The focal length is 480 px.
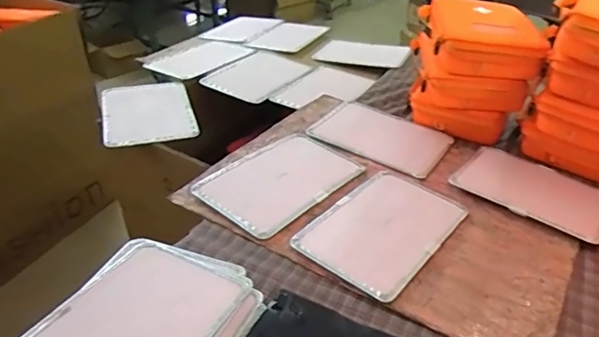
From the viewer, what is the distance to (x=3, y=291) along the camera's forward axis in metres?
1.525

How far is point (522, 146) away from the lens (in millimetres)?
863

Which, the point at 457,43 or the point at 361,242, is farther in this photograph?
the point at 457,43

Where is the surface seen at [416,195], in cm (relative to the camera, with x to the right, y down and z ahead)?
(18.6, 4.4, 74.9)

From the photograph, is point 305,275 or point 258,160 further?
point 258,160

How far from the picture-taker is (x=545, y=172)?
80.6 centimetres

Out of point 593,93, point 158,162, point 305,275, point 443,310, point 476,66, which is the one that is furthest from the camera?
point 158,162

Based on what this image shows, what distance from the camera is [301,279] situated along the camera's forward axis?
629 millimetres

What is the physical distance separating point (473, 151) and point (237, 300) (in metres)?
0.523

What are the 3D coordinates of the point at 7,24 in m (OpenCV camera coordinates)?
(-0.803, -0.401, 1.448)

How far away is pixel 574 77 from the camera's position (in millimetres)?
726

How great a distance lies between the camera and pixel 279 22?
4.864ft

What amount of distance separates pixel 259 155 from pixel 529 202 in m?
0.454

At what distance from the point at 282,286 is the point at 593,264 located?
1.420ft

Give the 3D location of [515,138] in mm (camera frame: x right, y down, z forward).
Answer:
(420, -59, 892)

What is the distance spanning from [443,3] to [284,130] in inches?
16.56

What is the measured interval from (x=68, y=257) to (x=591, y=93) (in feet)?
5.321

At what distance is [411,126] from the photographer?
2.991ft

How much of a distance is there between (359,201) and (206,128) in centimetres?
64.5

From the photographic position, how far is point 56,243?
65.67 inches

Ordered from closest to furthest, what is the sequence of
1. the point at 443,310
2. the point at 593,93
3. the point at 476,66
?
the point at 443,310
the point at 593,93
the point at 476,66

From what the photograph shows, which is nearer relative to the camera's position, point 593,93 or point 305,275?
point 305,275

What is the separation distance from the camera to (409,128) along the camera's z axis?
90.7cm
